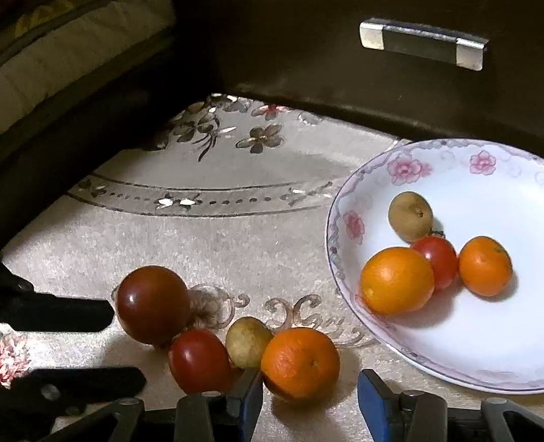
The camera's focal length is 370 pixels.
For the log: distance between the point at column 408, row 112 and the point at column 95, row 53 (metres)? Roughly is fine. 0.30
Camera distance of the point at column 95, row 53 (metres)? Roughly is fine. 0.33
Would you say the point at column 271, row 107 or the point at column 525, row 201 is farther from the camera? point at column 271, row 107
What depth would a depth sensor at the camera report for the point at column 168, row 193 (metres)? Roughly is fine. 0.30
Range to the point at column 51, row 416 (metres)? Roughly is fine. 0.10
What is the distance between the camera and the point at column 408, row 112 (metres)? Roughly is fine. 0.28
